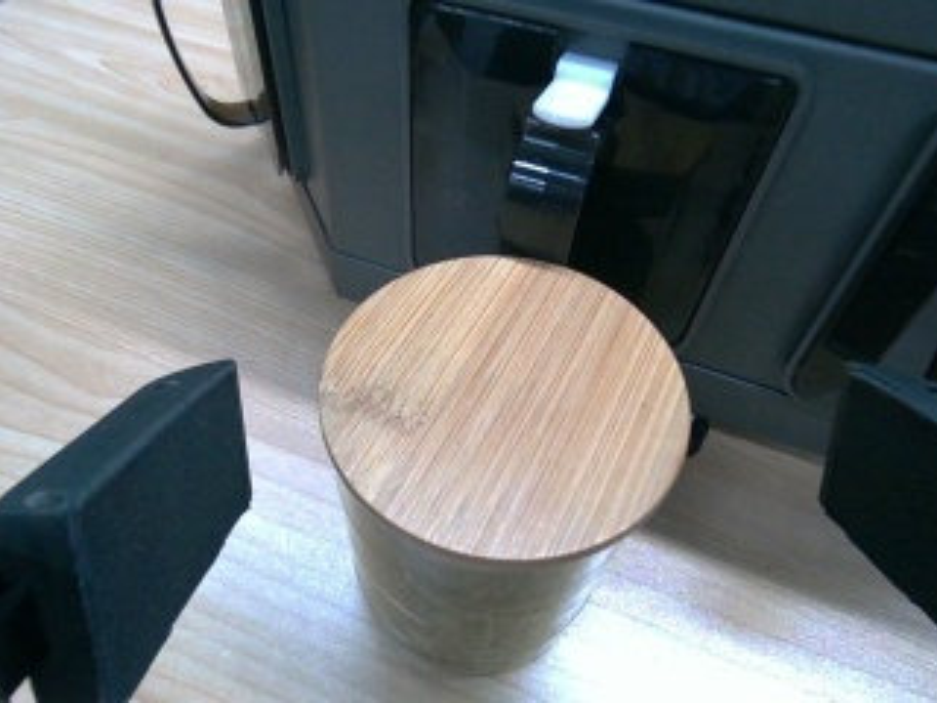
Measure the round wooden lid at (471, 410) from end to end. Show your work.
Actual size ≈ 6.6 cm
Endpoints: (320, 410), (689, 410)
Apparent size = 689 - 320 = 369 px
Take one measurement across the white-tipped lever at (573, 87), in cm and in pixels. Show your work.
Actual size ≈ 1.2 cm
Endpoints: (553, 78), (606, 104)
Apparent size = √((606 - 553)² + (104 - 78)²) = 59 px
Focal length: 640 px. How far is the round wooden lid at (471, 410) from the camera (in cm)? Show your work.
Distance = focal length · actual size / apparent size = 640 · 6.6 / 369 = 11.4 cm
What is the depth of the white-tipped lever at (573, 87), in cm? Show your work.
Distance = focal length · actual size / apparent size = 640 · 1.2 / 59 = 13.0 cm
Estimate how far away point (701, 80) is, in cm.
12.6
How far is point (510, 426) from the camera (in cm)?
11.1
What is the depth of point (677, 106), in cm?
13.0
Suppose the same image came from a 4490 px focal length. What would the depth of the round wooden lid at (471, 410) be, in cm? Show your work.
Distance = focal length · actual size / apparent size = 4490 · 6.6 / 369 = 80.3 cm
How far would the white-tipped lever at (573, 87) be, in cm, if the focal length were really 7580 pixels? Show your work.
Distance = focal length · actual size / apparent size = 7580 · 1.2 / 59 = 154.2 cm
